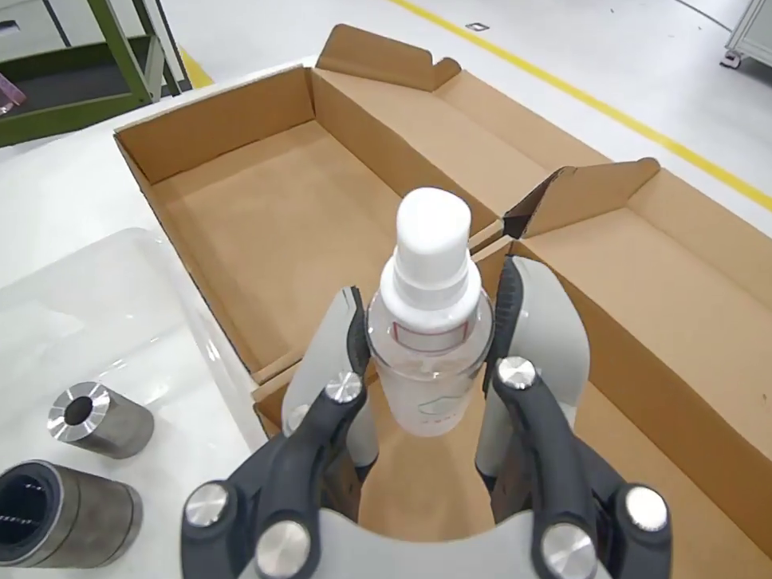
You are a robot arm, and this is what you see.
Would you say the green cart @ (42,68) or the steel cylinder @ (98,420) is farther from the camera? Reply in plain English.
Of the pair the green cart @ (42,68) and the steel cylinder @ (98,420), the one farther out is the green cart.
